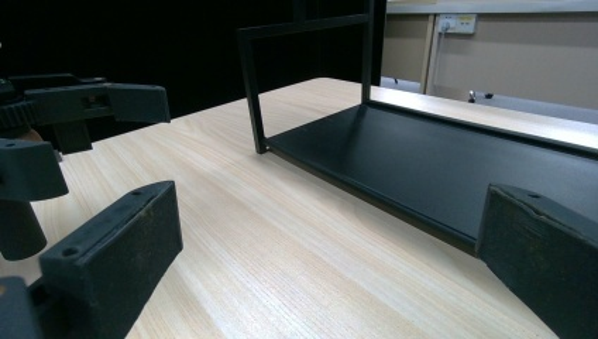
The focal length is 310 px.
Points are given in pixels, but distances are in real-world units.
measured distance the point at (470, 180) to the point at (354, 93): 34.1 centimetres
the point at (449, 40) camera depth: 144.0 centimetres
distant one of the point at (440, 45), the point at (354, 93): the point at (440, 45)
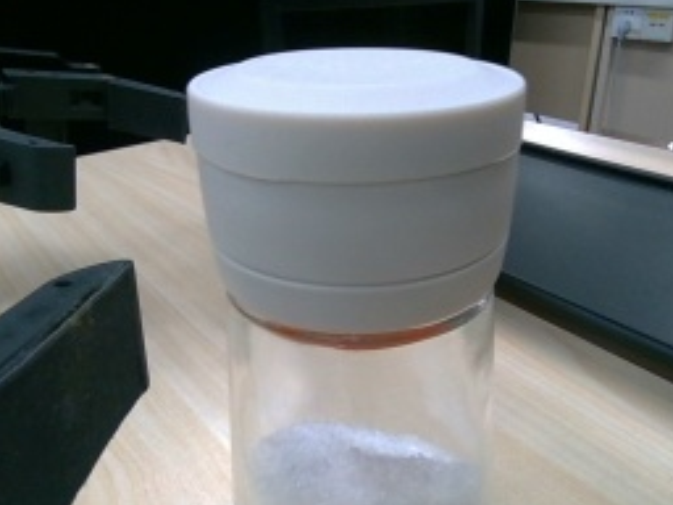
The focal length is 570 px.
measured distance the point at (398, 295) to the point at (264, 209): 2.3 centimetres
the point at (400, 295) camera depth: 8.4 centimetres
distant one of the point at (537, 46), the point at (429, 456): the point at (537, 46)
